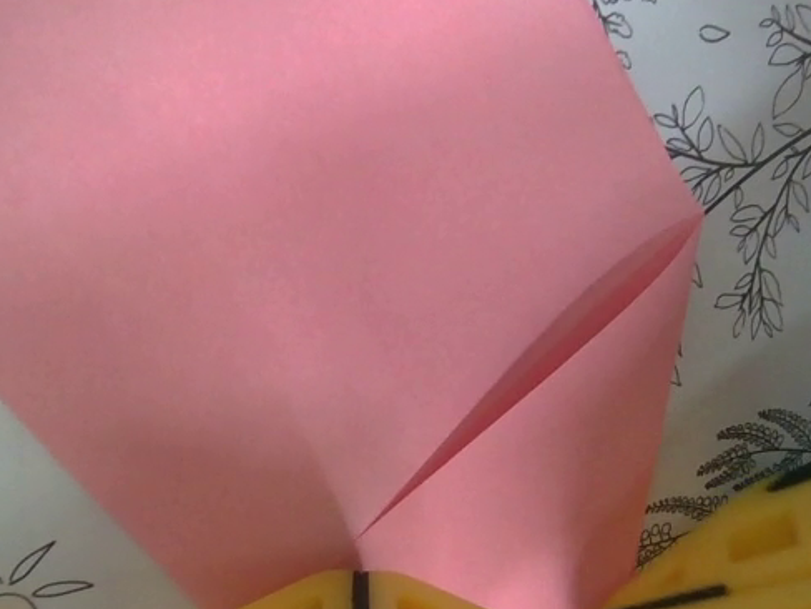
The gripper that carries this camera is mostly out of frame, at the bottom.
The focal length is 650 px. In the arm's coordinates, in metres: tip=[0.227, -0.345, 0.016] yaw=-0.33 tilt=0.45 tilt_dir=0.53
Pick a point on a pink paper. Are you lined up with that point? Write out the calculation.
Pink paper: pixel (276, 248)
Where the gripper would land: (356, 596)
Gap right in the image: about -0.011 m
Gap up in the image: about 0.050 m
Image right, in the arm's axes = (cos(yaw), sin(yaw)) = (cos(-0.33), sin(-0.33)) = (0.946, -0.324)
Image up, in the arm's axes = (-sin(yaw), cos(yaw)) = (0.324, 0.946)
Move = gap right * image right + gap up * image up = -0.011 * (0.946, -0.324) + 0.050 * (0.324, 0.946) = (0.006, 0.051) m
New position = tip + move = (0.227, -0.345) + (0.006, 0.051) = (0.233, -0.294) m
Distance to move = sqrt(0.006^2 + 0.051^2) = 0.051 m
Lined up (within 0.02 m)? 0.051 >= 0.02, so no
